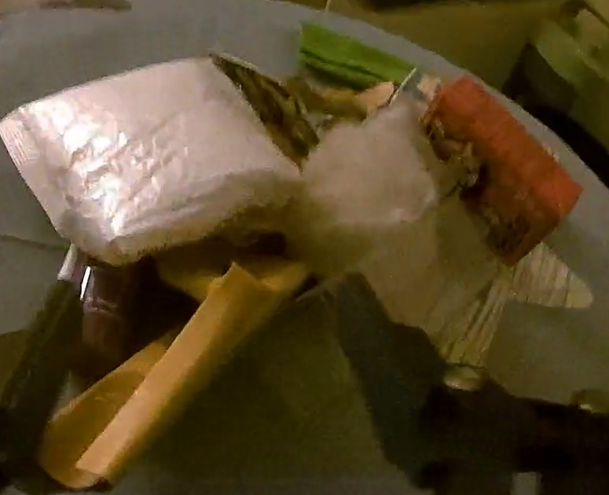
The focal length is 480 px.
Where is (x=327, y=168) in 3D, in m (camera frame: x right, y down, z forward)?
(0.009, -0.029, 0.177)

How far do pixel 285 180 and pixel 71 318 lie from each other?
0.280 feet

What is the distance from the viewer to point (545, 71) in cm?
65.7

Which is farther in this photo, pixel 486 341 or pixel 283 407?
pixel 486 341

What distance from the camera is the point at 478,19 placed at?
0.73 metres

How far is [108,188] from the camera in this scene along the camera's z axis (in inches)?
5.30

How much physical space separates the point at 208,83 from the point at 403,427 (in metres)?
0.14

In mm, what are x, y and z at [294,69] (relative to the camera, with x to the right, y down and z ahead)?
(-5, -121, 316)

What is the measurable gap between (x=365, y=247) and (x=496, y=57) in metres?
0.77

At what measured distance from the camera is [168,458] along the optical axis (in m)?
0.14

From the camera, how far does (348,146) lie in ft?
0.61

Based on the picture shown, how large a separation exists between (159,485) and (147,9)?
11.91 inches

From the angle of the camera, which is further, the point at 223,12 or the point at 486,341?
the point at 223,12

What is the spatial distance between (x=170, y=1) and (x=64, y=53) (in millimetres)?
115

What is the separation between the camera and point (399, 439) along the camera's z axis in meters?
0.08

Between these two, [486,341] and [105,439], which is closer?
[105,439]

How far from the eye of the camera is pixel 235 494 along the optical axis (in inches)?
5.53

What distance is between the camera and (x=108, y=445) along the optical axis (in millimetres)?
79

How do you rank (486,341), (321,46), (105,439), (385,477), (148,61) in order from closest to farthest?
(105,439) → (385,477) → (486,341) → (148,61) → (321,46)

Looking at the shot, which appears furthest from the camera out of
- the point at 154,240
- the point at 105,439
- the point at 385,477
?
the point at 385,477

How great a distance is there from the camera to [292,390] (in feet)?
0.57

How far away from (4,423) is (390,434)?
0.07 metres

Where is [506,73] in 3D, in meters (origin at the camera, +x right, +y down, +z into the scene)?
(0.384, -0.297, 0.796)
